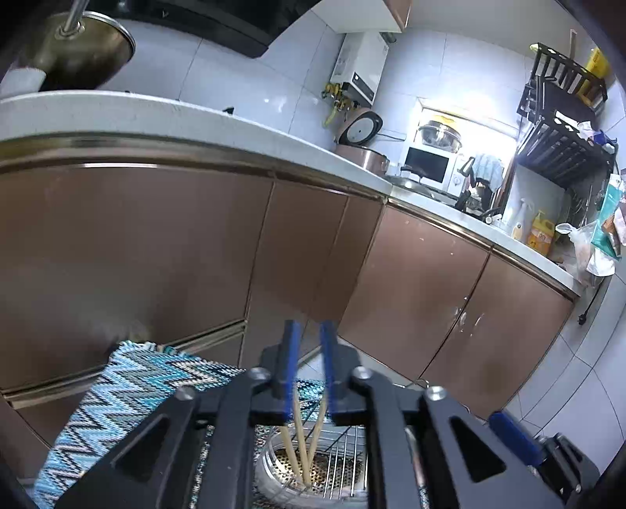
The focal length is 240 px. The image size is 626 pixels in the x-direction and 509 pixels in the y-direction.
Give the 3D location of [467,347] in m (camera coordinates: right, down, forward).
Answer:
(0.611, 0.324, 0.746)

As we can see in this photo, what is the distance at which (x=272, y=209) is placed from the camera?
1.417ft

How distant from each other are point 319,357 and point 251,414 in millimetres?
1067

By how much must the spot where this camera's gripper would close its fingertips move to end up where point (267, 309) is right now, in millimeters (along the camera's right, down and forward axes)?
(-102, 77, 435)

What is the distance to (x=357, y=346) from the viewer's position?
1044 millimetres

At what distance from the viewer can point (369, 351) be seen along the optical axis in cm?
100.9

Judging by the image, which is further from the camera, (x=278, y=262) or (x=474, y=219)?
(x=474, y=219)

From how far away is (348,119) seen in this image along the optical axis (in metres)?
1.18

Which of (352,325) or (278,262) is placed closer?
(278,262)

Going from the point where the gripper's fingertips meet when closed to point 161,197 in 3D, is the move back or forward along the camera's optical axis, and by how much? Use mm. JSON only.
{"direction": "forward", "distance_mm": 124}

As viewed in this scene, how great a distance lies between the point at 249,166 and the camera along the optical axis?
344mm

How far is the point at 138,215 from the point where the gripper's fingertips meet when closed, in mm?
255

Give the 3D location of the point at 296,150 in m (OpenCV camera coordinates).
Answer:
(-0.024, -0.202, 0.396)

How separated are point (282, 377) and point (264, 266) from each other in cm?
41.7

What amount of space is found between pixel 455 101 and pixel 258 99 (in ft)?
3.99

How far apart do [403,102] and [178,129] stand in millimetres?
1554

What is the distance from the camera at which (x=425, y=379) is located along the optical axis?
0.86m

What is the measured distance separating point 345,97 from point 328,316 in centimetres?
118.7

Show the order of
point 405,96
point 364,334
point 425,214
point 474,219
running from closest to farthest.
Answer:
point 474,219 < point 425,214 < point 364,334 < point 405,96

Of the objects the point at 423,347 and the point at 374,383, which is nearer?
the point at 374,383

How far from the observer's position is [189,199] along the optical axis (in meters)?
0.29

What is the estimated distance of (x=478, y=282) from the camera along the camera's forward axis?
0.71 metres

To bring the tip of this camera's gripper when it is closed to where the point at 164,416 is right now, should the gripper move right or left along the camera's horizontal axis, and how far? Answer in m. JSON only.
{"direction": "left", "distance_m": 0.047}

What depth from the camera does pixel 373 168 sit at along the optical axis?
46.81 inches

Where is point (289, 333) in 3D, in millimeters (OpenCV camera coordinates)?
(-10, 33, 113)

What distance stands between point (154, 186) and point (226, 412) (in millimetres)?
280

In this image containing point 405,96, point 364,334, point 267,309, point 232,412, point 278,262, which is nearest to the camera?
point 232,412
